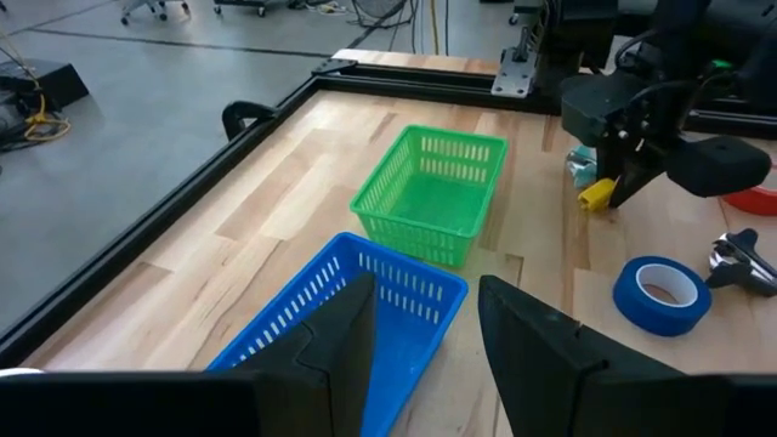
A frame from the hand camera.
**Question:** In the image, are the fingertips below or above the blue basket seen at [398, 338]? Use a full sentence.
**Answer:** In the image, the fingertips are above the blue basket seen at [398, 338].

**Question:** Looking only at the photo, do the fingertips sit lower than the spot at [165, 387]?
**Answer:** No.

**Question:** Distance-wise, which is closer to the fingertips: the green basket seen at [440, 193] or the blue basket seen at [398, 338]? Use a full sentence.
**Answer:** Between the green basket seen at [440, 193] and the blue basket seen at [398, 338], my fingertips are closest to the blue basket.

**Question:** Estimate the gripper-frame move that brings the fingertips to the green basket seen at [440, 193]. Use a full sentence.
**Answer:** The TCP reaches the green basket seen at [440, 193] after a tool-frame translation of 4.2 cm to the right, 6.3 cm down and 32.4 cm forward.

